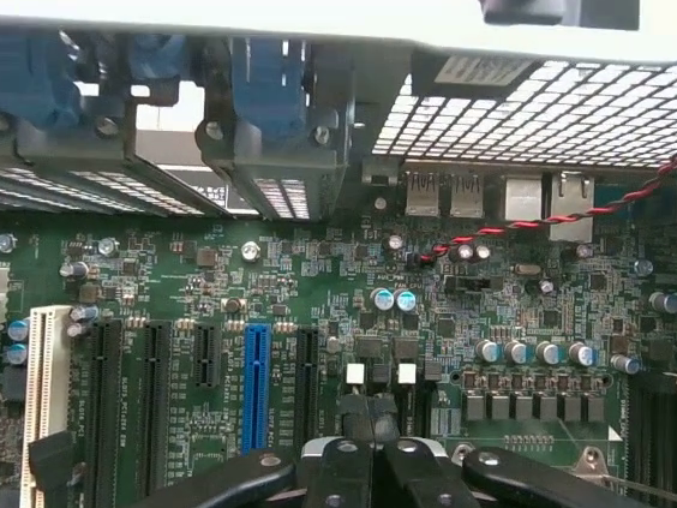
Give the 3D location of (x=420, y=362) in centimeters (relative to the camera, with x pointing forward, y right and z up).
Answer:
(19.9, 3.5, -4.6)

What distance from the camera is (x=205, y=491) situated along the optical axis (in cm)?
8.1

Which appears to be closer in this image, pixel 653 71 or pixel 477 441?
pixel 653 71

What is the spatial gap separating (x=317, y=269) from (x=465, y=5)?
15.5 cm

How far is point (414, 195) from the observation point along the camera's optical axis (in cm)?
18.7

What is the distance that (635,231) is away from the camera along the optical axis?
207 millimetres

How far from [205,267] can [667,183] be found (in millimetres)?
189

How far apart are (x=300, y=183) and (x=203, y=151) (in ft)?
0.081

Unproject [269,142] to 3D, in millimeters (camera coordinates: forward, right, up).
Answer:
(91, -13, 22)

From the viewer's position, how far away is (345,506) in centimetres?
7.7

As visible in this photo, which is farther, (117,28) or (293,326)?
(293,326)

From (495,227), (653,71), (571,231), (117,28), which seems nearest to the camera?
(117,28)

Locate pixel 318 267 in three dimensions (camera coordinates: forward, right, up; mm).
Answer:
(200, -8, -6)

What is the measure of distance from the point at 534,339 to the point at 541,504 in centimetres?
13.0

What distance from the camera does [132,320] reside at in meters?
0.196

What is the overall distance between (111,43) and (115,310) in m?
0.138

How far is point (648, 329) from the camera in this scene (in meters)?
0.205

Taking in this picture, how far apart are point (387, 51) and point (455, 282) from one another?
121mm

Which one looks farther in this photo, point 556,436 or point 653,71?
point 556,436

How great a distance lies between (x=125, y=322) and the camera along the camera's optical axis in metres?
0.196

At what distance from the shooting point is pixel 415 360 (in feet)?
0.647

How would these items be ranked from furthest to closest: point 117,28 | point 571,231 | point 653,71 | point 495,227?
point 495,227 > point 571,231 > point 653,71 > point 117,28

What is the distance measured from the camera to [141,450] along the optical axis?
7.61 inches
